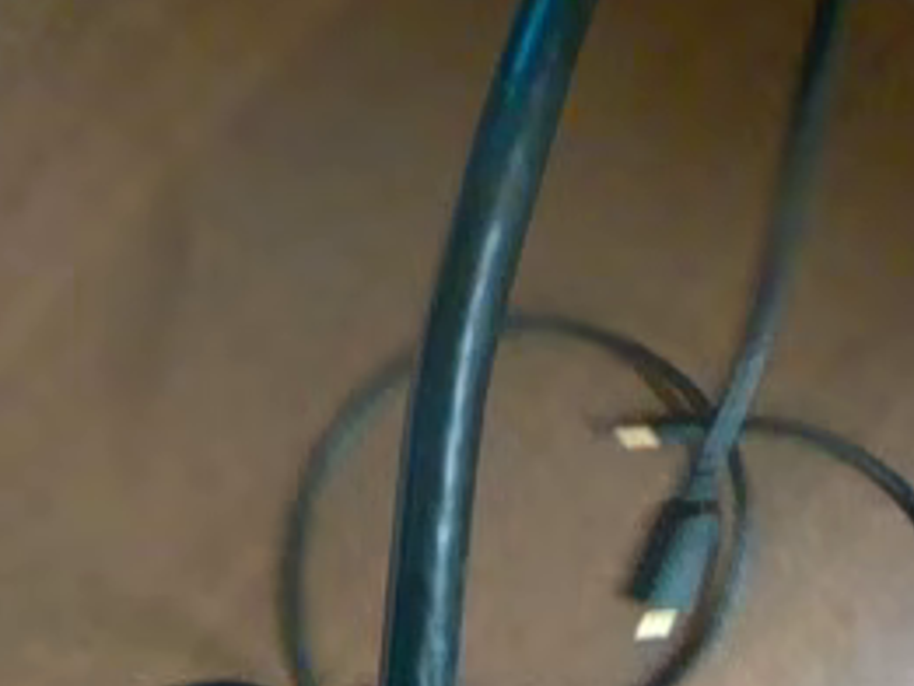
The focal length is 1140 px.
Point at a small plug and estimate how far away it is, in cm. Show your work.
Position in the image: (684, 526)
Endpoints: (646, 637), (697, 503)
Span in pixels = sqrt((697 - 646)**2 + (637 - 503)**2) = 143 px
Physical span ~ 5.4 cm
Distance from the camera = focal length * physical span / span in pixels = 1140 * 5.4 / 143 = 43.0 cm
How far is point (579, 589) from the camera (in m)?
0.432
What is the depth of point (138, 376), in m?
0.466
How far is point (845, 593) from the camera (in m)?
0.421
